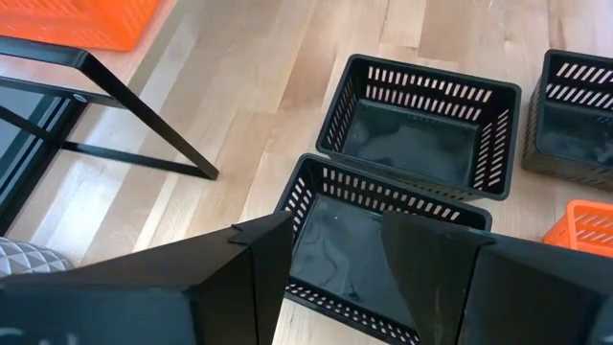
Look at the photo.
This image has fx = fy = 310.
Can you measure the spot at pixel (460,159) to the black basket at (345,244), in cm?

14.6

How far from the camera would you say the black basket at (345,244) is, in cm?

29.2

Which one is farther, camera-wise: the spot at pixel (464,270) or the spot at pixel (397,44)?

spot at pixel (397,44)

